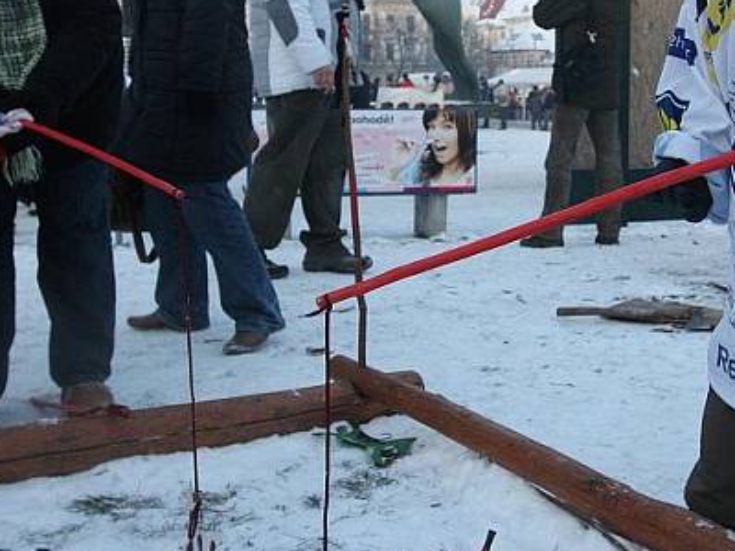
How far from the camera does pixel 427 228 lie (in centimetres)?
724

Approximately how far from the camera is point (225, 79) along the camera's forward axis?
373 centimetres

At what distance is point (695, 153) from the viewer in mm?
2010

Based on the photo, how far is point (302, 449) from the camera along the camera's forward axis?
108 inches

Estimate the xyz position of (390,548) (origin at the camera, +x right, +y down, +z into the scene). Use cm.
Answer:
(5, 54, 219)

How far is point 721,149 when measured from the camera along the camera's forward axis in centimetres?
201

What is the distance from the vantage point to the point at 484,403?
10.9 ft

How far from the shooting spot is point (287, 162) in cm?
500

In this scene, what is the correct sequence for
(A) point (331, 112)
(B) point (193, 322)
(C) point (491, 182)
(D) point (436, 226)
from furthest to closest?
(C) point (491, 182) > (D) point (436, 226) > (A) point (331, 112) > (B) point (193, 322)

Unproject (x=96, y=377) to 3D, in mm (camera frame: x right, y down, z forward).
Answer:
(-815, 304, 3308)

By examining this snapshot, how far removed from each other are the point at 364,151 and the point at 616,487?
5.05 m

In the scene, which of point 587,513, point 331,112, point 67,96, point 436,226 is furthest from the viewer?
point 436,226

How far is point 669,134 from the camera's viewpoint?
6.76 feet

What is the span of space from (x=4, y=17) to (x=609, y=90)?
4455 mm

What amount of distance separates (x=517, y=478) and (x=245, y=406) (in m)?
0.77

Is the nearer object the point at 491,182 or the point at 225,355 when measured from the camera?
the point at 225,355

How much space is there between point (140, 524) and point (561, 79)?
16.1ft

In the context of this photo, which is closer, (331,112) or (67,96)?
(67,96)

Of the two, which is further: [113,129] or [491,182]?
[491,182]

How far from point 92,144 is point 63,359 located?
2.15ft

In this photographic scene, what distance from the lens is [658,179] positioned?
159 centimetres

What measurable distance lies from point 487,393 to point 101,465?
50.9 inches

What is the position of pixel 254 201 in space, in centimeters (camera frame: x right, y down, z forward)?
(-53, -35, 506)
